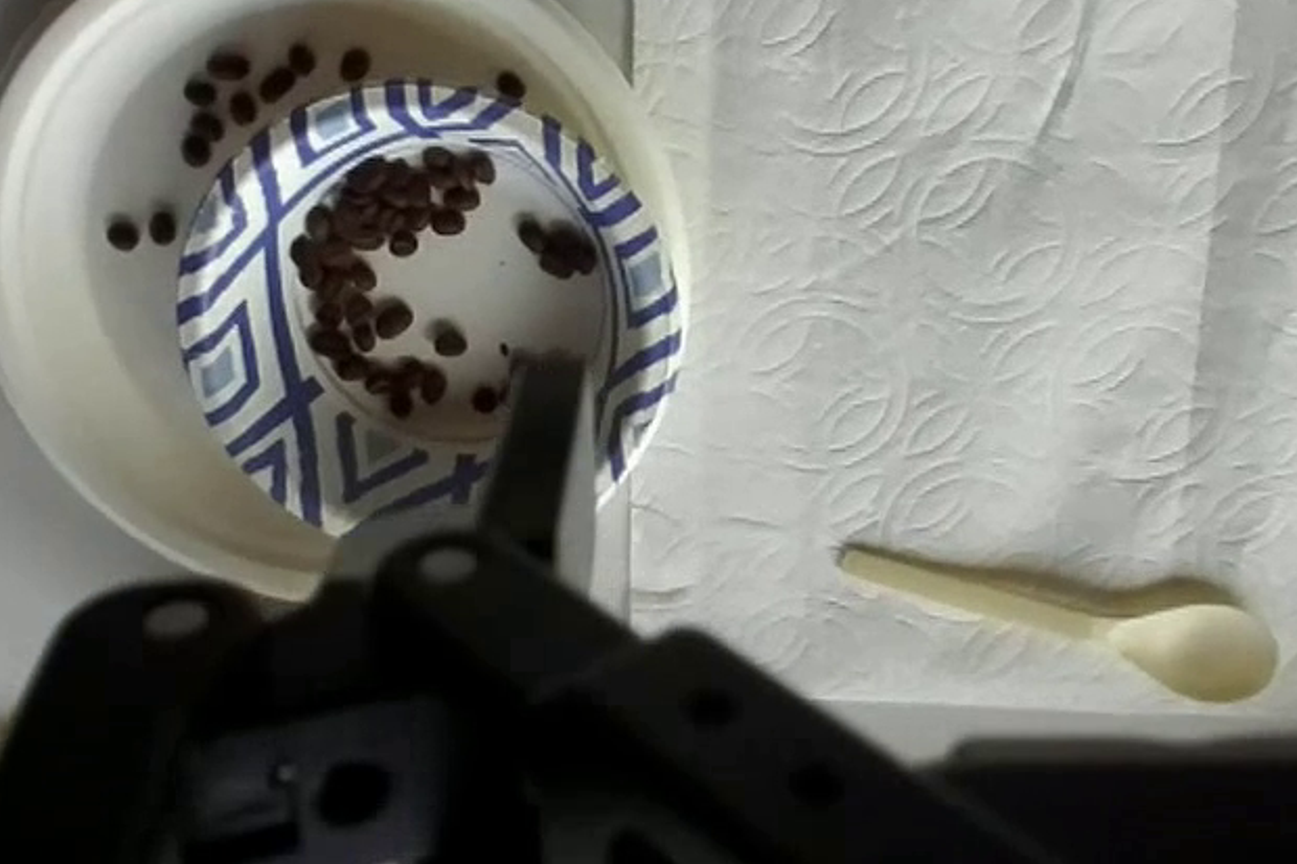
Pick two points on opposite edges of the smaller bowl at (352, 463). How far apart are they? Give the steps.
Real size: about 15.1 cm
Opposite edges: (178, 331), (671, 266)
Size in the image = sqrt((671 - 178)^2 + (331 - 266)^2) = 497 px
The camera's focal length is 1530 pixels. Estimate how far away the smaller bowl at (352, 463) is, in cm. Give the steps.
Distance = focal length * real size / size in the image = 1530 * 15.1 / 497 = 46.5 cm
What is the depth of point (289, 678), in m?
0.110
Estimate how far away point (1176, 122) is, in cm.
46.4
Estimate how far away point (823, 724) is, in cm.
9.1
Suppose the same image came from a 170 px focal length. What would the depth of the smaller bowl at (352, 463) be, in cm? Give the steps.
Distance = focal length * real size / size in the image = 170 * 15.1 / 497 = 5.2 cm
